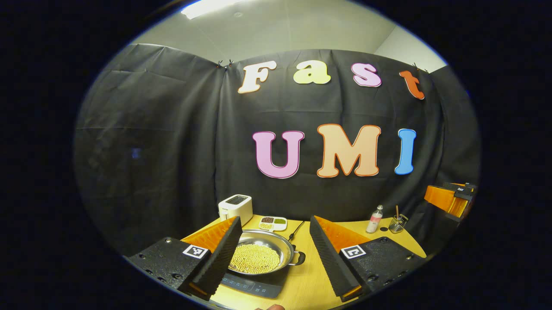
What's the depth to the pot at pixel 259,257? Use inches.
Looking through the camera, the pot at pixel 259,257 is about 14.3 in away.
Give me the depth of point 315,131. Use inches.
The camera is separated from point 315,131 by 27.9 in.
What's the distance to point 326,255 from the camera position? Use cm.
The estimated depth of point 326,255 from the camera is 7.7 cm.
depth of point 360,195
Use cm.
The camera is separated from point 360,195 by 65.2 cm.
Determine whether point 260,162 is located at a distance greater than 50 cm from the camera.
Yes.
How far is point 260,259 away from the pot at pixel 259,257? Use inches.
The direct distance between point 260,259 and the pot at pixel 259,257 works out to 0.5 in.
